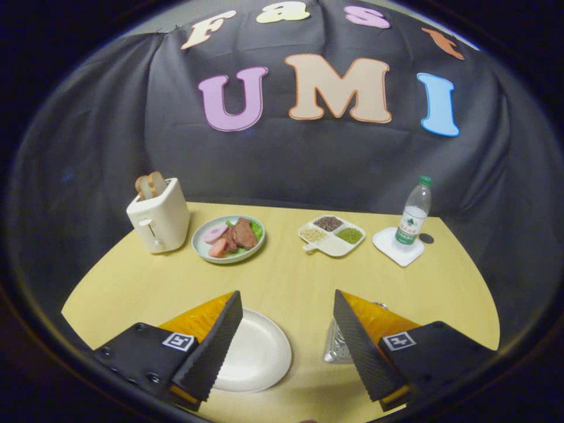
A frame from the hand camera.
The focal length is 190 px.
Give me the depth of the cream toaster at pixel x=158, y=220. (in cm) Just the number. 42.8
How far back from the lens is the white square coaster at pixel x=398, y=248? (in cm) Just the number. 44.1
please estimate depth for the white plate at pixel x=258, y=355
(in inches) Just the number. 8.9
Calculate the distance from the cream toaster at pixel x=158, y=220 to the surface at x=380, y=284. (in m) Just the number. 0.569
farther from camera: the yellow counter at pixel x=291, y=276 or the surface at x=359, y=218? surface at x=359, y=218
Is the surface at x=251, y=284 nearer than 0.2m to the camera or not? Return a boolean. False
